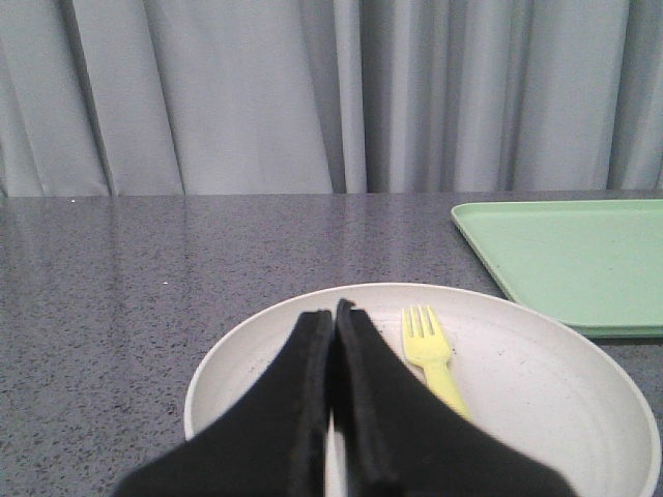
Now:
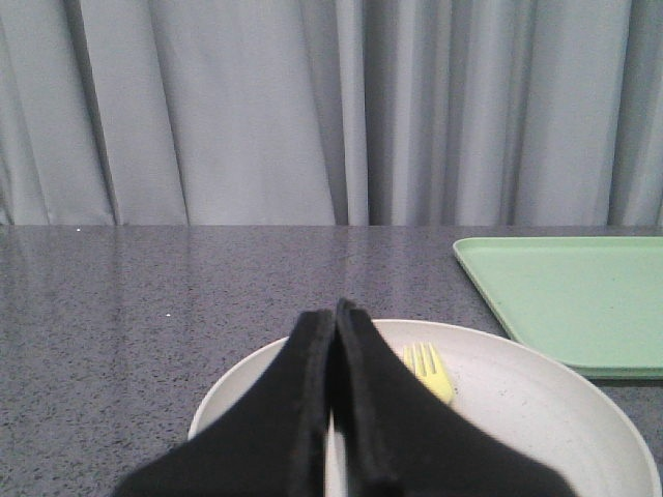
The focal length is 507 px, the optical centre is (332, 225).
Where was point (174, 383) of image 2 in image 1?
[172, 349]
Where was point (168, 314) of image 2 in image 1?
[165, 282]
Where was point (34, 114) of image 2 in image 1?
[23, 83]
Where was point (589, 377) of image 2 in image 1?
[589, 336]
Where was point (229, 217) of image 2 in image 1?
[225, 187]
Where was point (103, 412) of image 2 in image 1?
[101, 378]
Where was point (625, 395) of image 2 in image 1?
[624, 352]
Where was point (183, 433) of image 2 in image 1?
[182, 397]
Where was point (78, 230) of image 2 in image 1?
[72, 201]
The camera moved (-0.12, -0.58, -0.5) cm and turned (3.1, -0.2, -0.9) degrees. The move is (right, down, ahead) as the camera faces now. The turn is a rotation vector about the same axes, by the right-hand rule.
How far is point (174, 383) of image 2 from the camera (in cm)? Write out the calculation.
Same point in image 1: (172, 349)
Lens distortion: small
Corrected for the turn = (172, 349) rotated by (-3.1, 0.2, 0.9) degrees = (169, 376)
Shift in y = 376 - 383 = -7 px, too small to triangulate
Depth ≈ 31.5 cm
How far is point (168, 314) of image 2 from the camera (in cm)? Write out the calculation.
Same point in image 1: (165, 282)
Lens distortion: small
Corrected for the turn = (165, 282) rotated by (-3.1, 0.2, 0.9) degrees = (165, 307)
Shift in y = 307 - 314 = -7 px, too small to triangulate
Depth ≈ 41.1 cm
